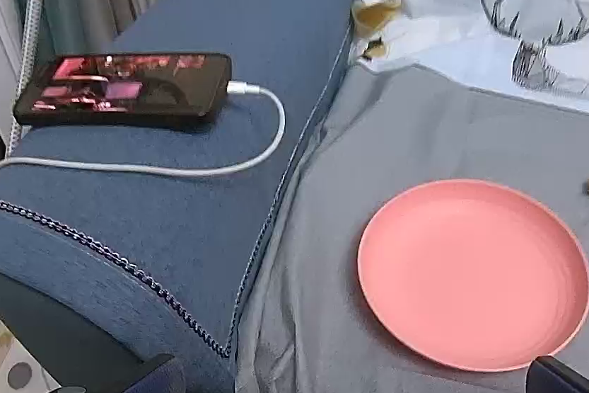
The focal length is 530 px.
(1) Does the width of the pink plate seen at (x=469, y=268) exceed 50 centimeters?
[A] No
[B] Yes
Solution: [A]
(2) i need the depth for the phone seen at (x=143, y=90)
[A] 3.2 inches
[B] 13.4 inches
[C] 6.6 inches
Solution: [B]
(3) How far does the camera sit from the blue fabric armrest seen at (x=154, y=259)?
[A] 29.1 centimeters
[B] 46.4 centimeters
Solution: [A]
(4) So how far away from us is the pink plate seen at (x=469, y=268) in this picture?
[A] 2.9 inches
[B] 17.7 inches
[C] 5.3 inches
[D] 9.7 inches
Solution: [B]
